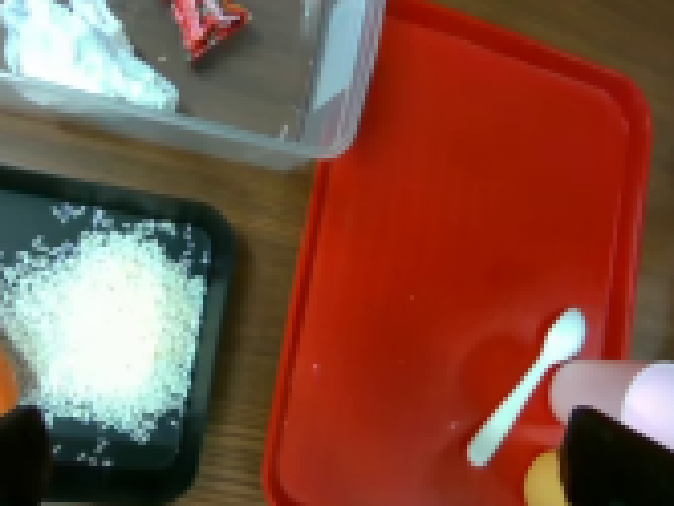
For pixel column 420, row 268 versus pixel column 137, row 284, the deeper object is pixel column 420, row 268.
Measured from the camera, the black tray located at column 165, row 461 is 14 inches away.
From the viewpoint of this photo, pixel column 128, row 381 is 13 inches away.
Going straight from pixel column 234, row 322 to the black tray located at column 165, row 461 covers 4 inches.
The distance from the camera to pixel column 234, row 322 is 15 inches.
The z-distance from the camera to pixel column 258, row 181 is 15 inches.
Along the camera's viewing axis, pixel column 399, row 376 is 16 inches out.
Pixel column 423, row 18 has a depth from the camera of 17 inches.
